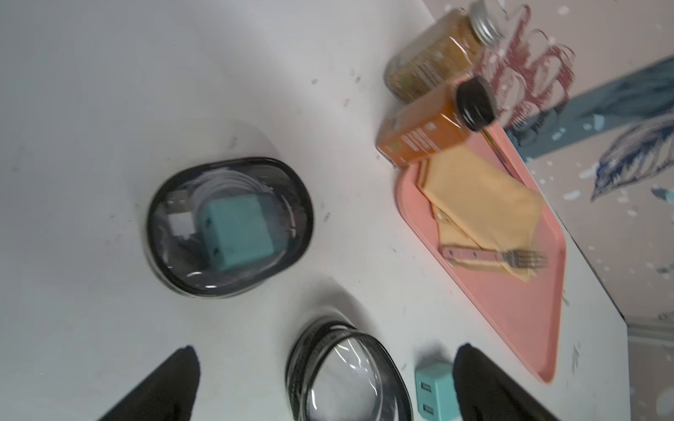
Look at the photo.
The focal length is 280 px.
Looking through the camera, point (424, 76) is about 29.8 centimeters away.
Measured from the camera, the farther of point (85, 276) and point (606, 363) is point (606, 363).
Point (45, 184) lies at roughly 14.7 centimeters from the camera.
